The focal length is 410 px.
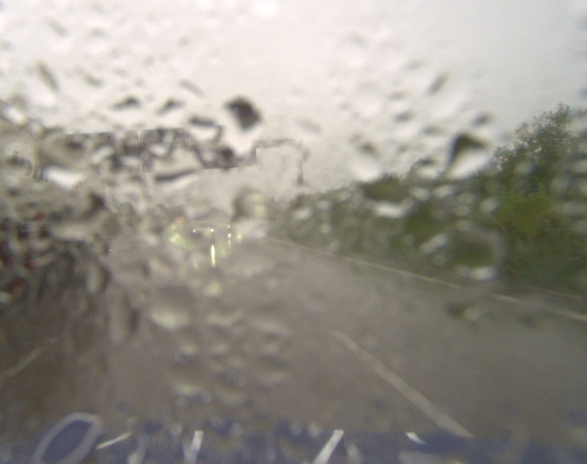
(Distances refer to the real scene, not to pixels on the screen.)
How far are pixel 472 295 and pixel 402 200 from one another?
57415 mm

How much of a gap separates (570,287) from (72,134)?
35.0 m

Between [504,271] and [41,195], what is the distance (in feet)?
35.1

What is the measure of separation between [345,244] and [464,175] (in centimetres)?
3784

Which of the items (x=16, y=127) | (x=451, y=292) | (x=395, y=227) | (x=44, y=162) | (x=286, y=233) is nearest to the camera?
(x=16, y=127)

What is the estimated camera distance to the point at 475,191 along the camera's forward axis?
51.9 metres

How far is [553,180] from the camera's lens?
1905 inches

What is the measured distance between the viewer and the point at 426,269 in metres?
13.6

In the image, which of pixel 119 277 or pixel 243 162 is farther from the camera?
pixel 243 162

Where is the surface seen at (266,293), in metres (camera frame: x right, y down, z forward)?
(-0.74, 1.41, 9.64)

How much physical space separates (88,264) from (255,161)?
2645cm

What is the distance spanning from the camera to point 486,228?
11.3 metres

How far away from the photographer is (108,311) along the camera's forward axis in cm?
730

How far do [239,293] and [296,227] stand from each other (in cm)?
2299

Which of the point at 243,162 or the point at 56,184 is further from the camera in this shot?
the point at 243,162

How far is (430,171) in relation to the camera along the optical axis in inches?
621

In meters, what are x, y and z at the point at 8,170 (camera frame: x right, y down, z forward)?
(-4.57, -0.98, 5.76)

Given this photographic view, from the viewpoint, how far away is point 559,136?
3814 cm

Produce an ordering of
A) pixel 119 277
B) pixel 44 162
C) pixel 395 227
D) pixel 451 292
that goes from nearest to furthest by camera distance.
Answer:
1. pixel 44 162
2. pixel 119 277
3. pixel 451 292
4. pixel 395 227

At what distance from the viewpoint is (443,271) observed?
1245 cm

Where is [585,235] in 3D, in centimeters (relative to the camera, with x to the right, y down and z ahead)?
(579, 5, 1025)

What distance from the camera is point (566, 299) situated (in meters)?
9.10

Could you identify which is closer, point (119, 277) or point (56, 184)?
point (56, 184)
